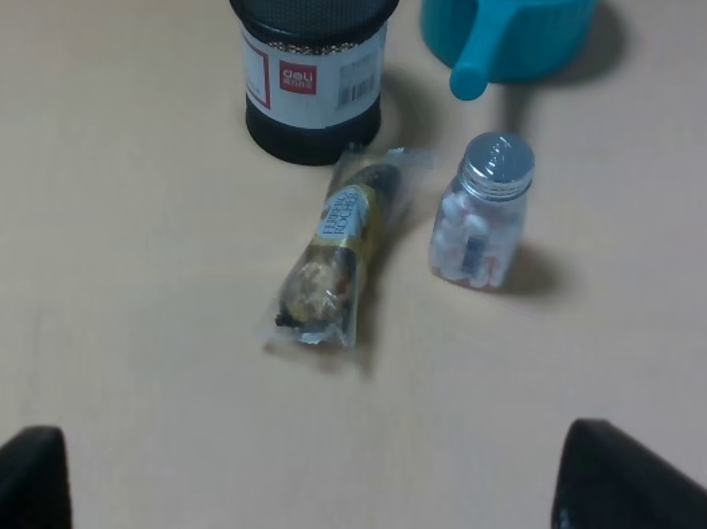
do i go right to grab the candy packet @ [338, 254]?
Yes
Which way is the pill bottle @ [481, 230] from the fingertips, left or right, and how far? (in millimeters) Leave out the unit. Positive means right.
+92
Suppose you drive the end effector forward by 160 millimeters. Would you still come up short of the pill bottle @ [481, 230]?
Yes
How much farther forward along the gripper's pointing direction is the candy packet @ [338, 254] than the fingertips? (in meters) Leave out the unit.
0.267
